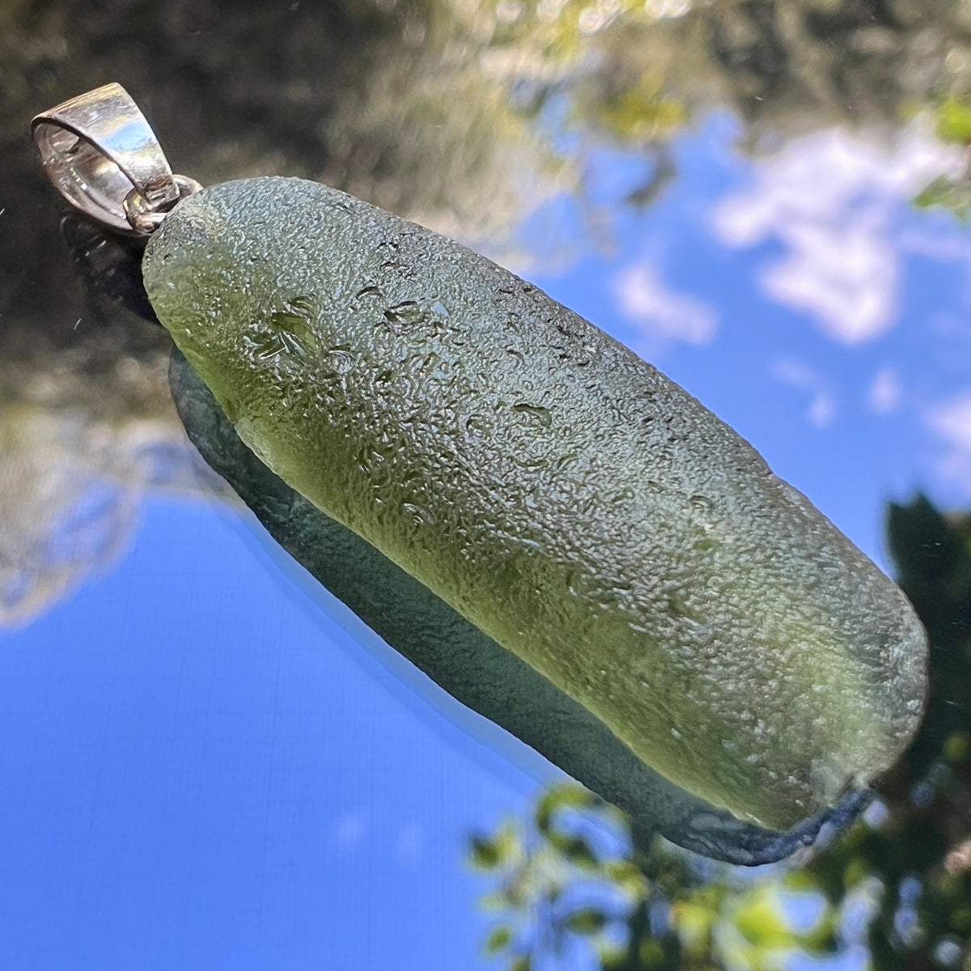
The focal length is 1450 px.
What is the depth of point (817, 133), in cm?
6.7
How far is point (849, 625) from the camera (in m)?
0.046
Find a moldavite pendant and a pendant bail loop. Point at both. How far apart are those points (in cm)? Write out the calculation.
Moldavite pendant: at (524, 486), depth ≈ 4.8 cm
Pendant bail loop: at (108, 160), depth ≈ 6.1 cm
Difference across the image ≈ 2.2 cm
Depth difference = 6.1 - 4.8 = 1.3 cm
Total distance = √(difference across the image² + depth difference²) = √(2.2² + 1.3²) = 2.6 cm
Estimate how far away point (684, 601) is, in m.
0.046
